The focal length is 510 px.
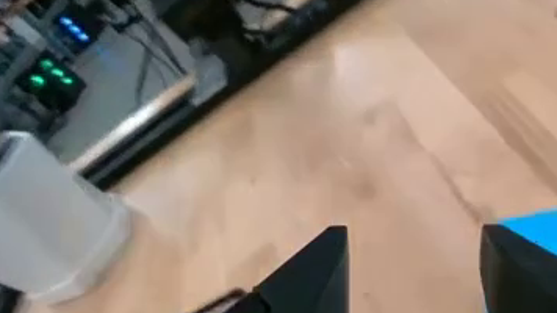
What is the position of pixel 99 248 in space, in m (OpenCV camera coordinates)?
(-0.180, 0.094, 0.557)

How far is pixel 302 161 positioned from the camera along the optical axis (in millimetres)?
461

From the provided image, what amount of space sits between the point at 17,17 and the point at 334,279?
5.454 m

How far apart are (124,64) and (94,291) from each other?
458.8 centimetres

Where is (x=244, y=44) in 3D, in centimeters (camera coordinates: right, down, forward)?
(-3.9, -13.8, 64.2)

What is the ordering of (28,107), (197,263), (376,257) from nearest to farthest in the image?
(376,257) → (197,263) → (28,107)

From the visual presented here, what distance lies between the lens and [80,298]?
0.562 m

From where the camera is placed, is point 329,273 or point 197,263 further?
point 197,263

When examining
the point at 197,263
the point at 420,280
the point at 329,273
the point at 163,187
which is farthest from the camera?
the point at 163,187

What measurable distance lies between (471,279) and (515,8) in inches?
10.07

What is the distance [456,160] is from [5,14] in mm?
5227

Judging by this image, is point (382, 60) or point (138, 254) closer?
point (382, 60)

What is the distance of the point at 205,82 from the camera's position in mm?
685

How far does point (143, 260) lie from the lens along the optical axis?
529 millimetres

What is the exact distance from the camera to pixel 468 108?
0.363 metres

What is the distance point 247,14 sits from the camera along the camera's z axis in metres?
0.668

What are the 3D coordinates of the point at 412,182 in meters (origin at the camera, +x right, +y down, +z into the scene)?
(0.096, 0.019, 0.353)

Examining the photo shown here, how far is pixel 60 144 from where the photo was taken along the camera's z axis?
4.415 metres

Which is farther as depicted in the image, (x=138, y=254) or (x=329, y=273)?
(x=138, y=254)

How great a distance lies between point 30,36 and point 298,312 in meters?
5.418

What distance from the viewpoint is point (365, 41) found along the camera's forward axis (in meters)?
0.535

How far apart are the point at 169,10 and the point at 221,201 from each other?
23.0cm

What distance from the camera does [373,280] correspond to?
319mm
